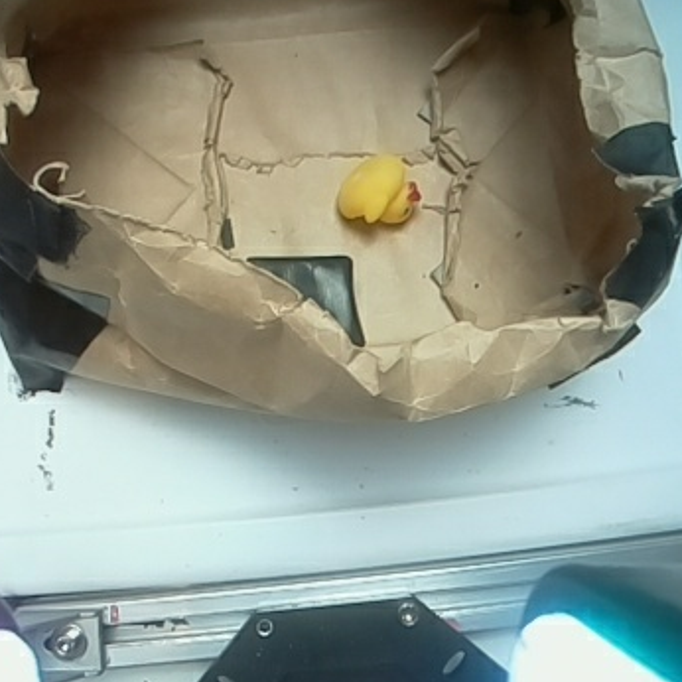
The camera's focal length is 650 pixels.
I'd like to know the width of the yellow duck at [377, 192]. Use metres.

0.031 m

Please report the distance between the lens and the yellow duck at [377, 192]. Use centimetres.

27.6 cm

